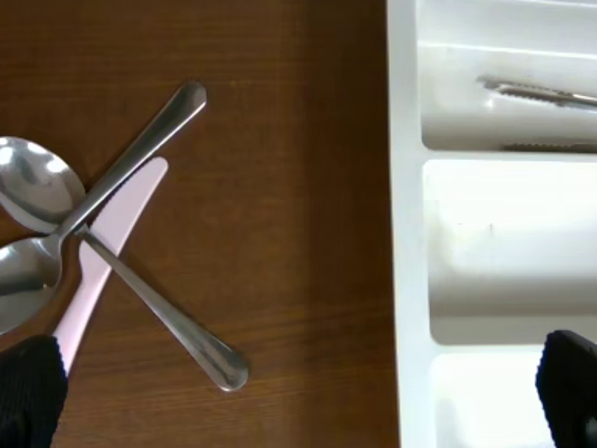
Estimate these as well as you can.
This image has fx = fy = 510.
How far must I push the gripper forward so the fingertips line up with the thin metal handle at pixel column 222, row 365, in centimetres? Around 13.8 centimetres.
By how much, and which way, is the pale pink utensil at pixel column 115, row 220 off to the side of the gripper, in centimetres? Left by 11.0 centimetres.
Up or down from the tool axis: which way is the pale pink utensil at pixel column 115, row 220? Down.
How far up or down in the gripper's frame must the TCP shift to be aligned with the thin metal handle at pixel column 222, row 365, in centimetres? Down by 14.5 centimetres.
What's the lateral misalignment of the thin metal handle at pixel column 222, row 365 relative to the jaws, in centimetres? Left by 4.6 centimetres.
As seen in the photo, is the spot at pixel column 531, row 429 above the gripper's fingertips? No.
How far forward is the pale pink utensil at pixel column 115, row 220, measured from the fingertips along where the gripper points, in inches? Around 7.1 inches.
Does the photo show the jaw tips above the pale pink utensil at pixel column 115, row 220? No.
